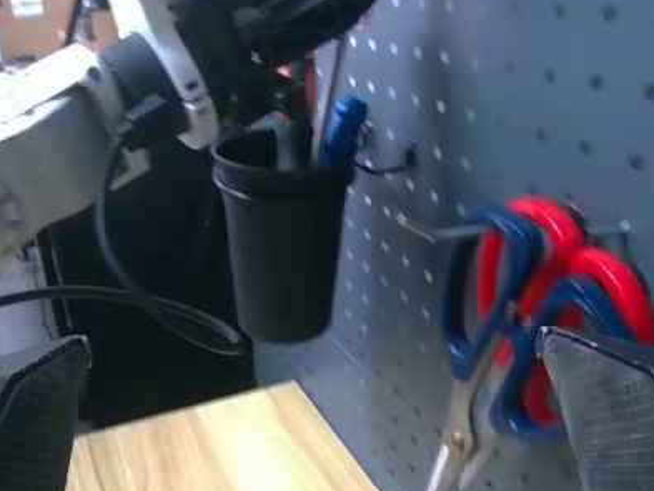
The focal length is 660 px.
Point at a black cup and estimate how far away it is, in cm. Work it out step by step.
Position in the image: (258, 203)
Edge pixels: (228, 236), (340, 236)
Size in the image = 340 - 228 = 112 px
Actual size ≈ 6.2 cm
Depth = focal length * actual size / size in the image = 660 * 6.2 / 112 = 36.5 cm
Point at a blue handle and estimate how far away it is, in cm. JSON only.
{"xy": [521, 233], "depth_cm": 23.2}
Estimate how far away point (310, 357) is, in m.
0.60
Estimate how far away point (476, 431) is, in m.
0.30
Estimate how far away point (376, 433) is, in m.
0.49
